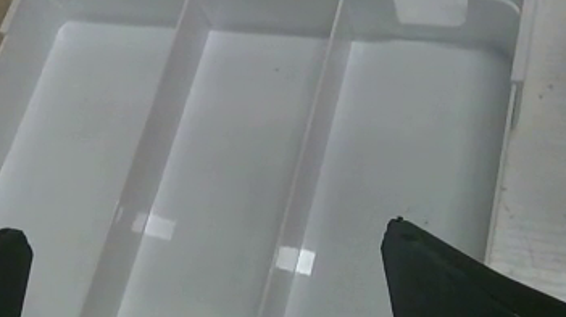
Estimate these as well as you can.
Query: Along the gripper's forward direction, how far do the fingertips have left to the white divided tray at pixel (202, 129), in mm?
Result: About 143 mm
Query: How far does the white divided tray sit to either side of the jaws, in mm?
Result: Left: 6 mm
